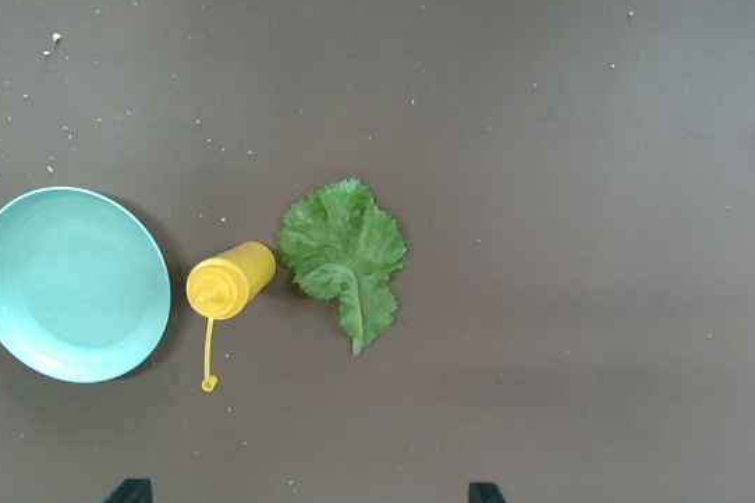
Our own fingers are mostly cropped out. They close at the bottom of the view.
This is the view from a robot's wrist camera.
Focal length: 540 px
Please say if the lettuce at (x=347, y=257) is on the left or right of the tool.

Right

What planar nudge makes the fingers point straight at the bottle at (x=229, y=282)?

Left 7.6 centimeters / up 4.4 centimeters

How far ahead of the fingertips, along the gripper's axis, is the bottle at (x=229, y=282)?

24.1 centimeters

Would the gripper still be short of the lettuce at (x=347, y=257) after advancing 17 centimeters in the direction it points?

Yep

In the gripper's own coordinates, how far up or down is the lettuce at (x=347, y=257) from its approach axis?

Up 5.7 centimeters

